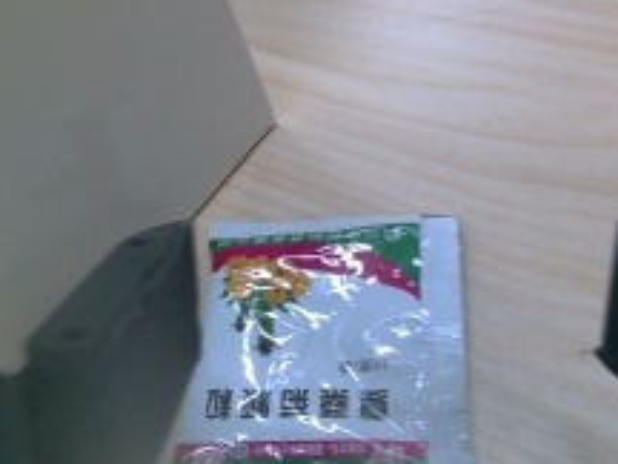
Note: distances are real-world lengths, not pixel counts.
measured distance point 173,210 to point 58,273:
1.5 inches
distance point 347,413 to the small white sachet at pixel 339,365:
0.5 inches
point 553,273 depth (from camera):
6.2 inches
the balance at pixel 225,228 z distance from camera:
balance not visible
